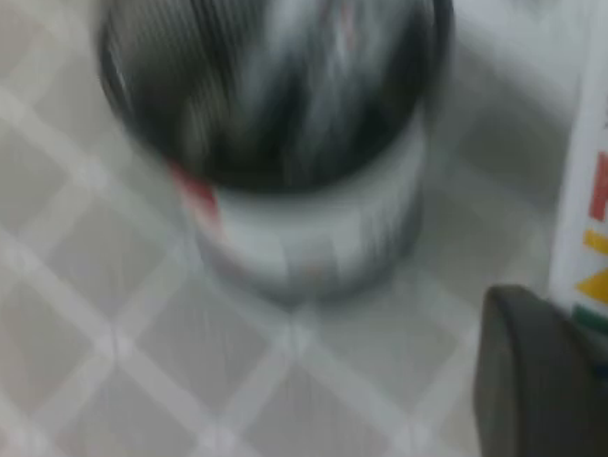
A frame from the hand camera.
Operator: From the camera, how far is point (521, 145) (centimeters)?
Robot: About 31.9 centimeters.
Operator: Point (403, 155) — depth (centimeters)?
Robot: About 24.2 centimeters.
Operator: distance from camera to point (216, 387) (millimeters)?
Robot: About 296 millimeters.
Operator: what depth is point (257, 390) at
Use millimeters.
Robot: About 294 millimeters.
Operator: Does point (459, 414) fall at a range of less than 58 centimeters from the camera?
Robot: Yes.
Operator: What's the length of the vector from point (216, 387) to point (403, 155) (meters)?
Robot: About 0.110 meters.
